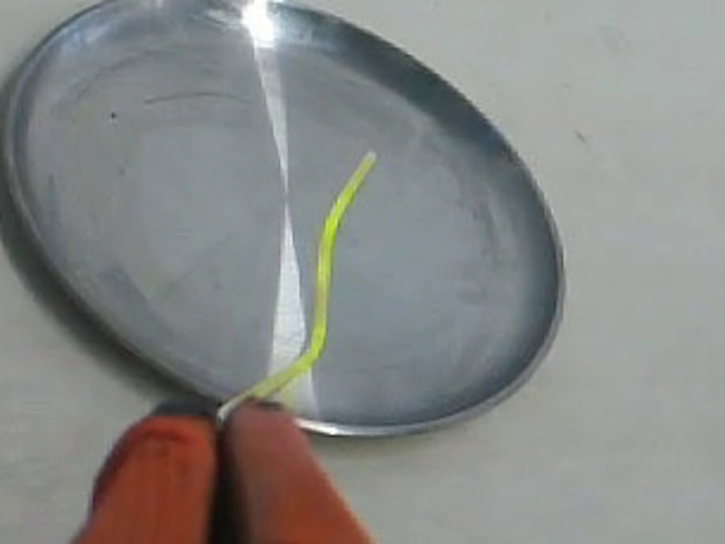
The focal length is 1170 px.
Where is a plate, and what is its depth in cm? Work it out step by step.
Pixel: (186, 129)
Endpoints: (27, 59), (536, 365)
Size in the image = √((536 − 27)² + (365 − 59)²) = 594 px
Physical size ≈ 25.2 cm
Depth = focal length × physical size / size in the image = 1170 × 25.2 / 594 = 49.6 cm
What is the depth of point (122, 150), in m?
0.509
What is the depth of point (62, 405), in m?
0.413
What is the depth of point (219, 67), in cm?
56.9
